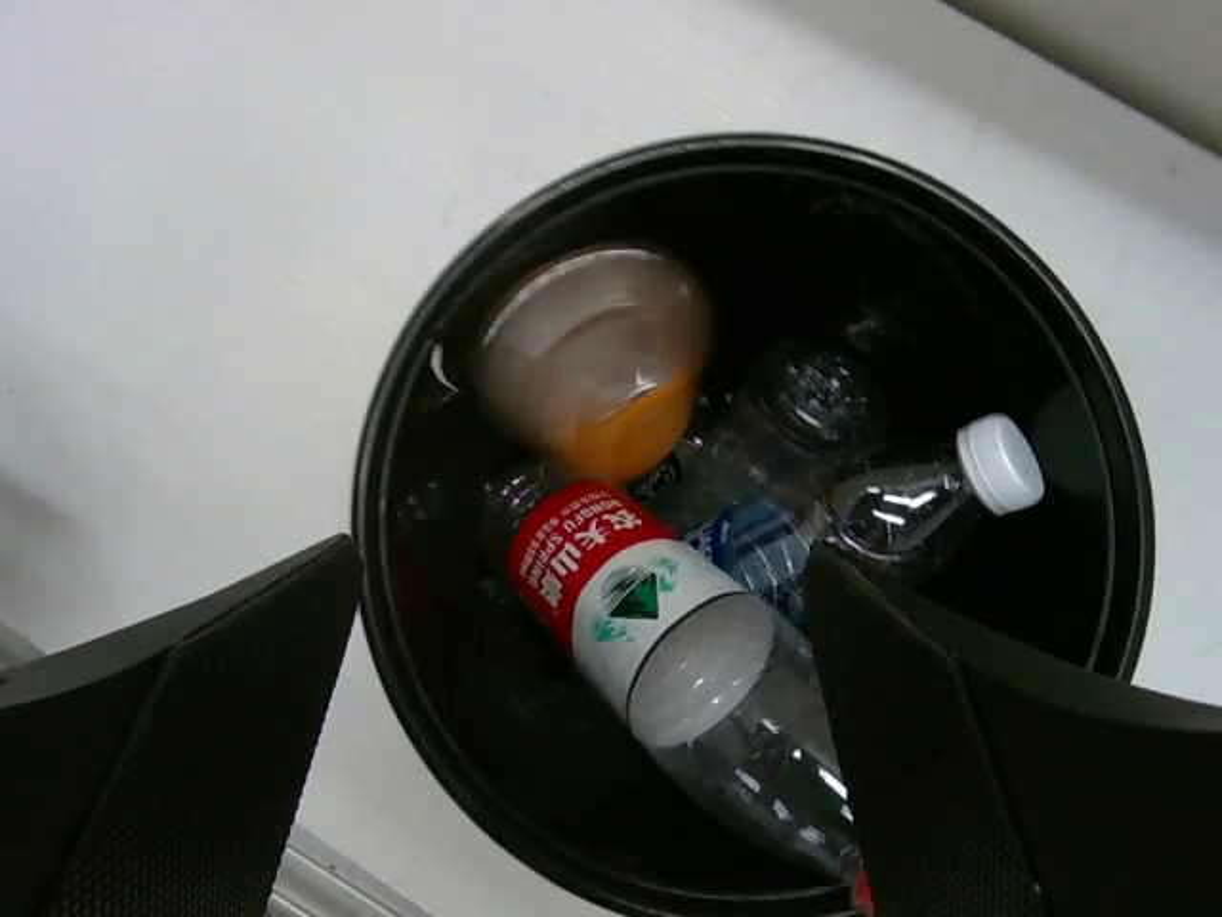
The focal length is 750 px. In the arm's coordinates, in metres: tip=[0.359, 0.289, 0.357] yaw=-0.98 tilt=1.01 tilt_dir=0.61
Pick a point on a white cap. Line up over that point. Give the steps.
White cap: at (1001, 465)
Where the gripper would land: (605, 556)
Error right in the image ≈ 0.130 m
Error up in the image ≈ 0.030 m
Image right, in the arm's axes = (cos(yaw), sin(yaw)) = (cos(-0.98), sin(-0.98)) = (0.557, -0.830)
Image up, in the arm's axes = (-sin(yaw), cos(yaw)) = (0.830, 0.557)
Move = error right × image right + error up × image up = 0.130 × (0.557, -0.830) + 0.030 × (0.830, 0.557) = (0.097, -0.091) m
New position = tip + move = (0.359, 0.289) + (0.097, -0.091) = (0.456, 0.198) m
Distance to move = √(0.097² + (-0.091)²) = 0.133 m
Lined up before moving (within 0.02 m)? 0.133 ≥ 0.02, so no
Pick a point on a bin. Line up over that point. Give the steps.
Bin: at (377, 459)
Where the gripper would land: (605, 556)
Error right in the image ≈ -0.068 m
Error up in the image ≈ 0.029 m
Image right, in the arm's axes = (cos(yaw), sin(yaw)) = (cos(-0.98), sin(-0.98)) = (0.557, -0.830)
Image up, in the arm's axes = (-sin(yaw), cos(yaw)) = (0.830, 0.557)
Move = error right × image right + error up × image up = -0.068 × (0.557, -0.830) + 0.029 × (0.830, 0.557) = (-0.014, 0.073) m
New position = tip + move = (0.359, 0.289) + (-0.014, 0.073) = (0.345, 0.362) m
Distance to move = √((-0.014)² + 0.073²) = 0.074 m
Lined up before moving (within 0.02 m)? 0.074 ≥ 0.02, so no
